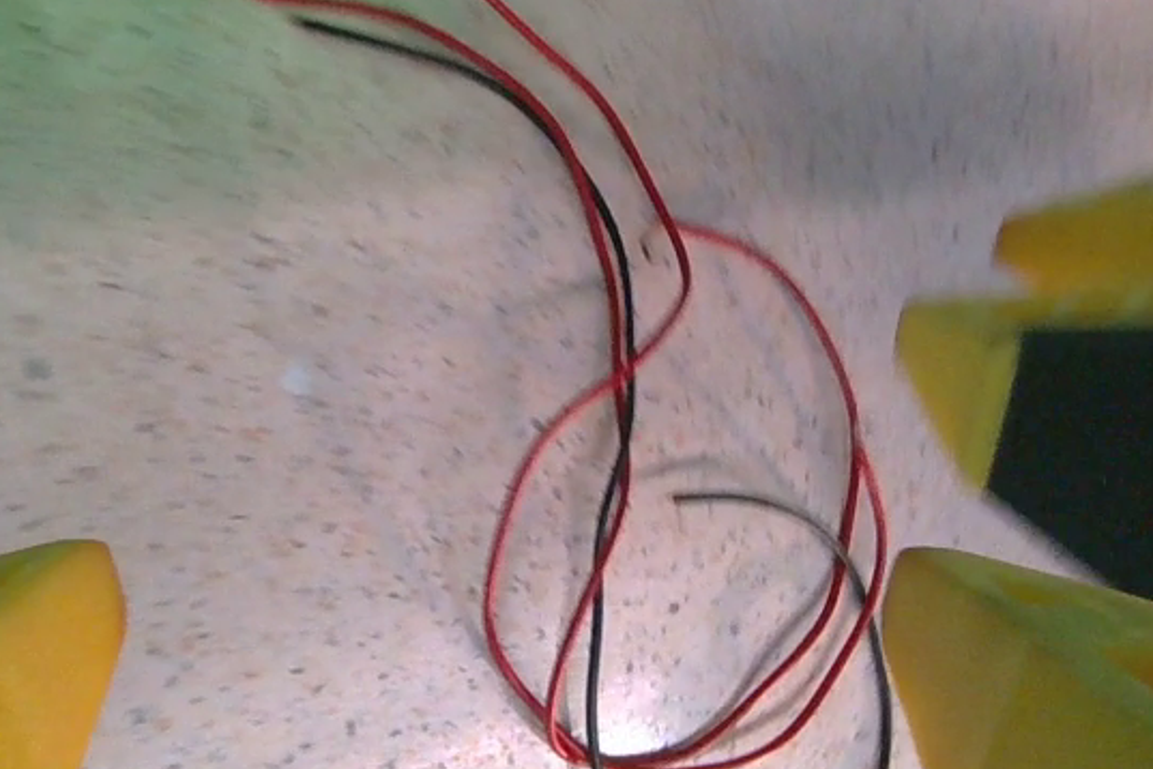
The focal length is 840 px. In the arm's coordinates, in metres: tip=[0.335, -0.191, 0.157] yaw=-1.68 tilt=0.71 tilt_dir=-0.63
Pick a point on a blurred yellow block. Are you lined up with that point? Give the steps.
Blurred yellow block: at (1055, 308)
Spot straight below the gripper: (293, 478)
Gap right in the image ~ 0.116 m
Gap up in the image ~ 0.038 m
Image right, in the arm's axes = (cos(yaw), sin(yaw)) = (cos(-1.68), sin(-1.68)) = (-0.109, -0.994)
Image up, in the arm's axes = (-sin(yaw), cos(yaw)) = (0.994, -0.109)
Move = gap right * image right + gap up * image up = 0.116 * (-0.109, -0.994) + 0.038 * (0.994, -0.109) = (0.025, -0.119) m
Target = tip + move = (0.335, -0.191) + (0.025, -0.119) = (0.360, -0.310) m
Distance to move = sqrt(0.025**2 + (-0.119)**2) = 0.122 m
Lined up (within 0.02 m)? 0.122 >= 0.02, so no
